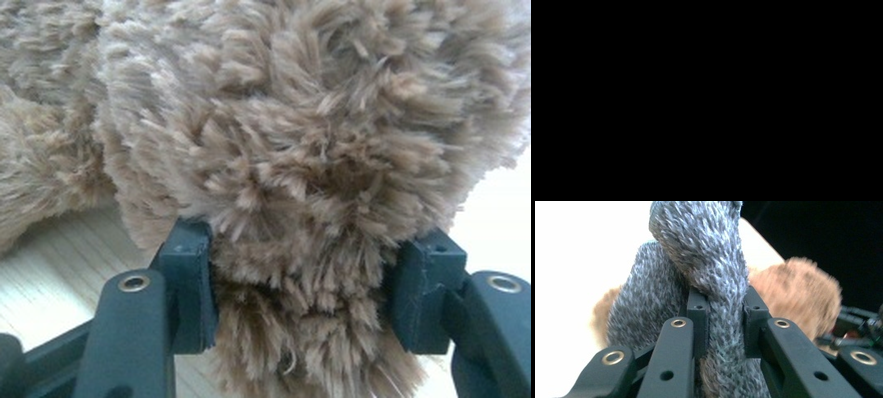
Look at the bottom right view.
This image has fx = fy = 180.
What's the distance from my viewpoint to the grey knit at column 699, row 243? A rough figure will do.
9 cm
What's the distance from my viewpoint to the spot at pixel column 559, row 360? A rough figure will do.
16 cm
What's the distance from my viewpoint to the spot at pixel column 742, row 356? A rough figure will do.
8 cm
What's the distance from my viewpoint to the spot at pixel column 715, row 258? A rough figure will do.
9 cm
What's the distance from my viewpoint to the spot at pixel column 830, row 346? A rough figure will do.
27 cm
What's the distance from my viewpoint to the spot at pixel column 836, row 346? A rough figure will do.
27 cm
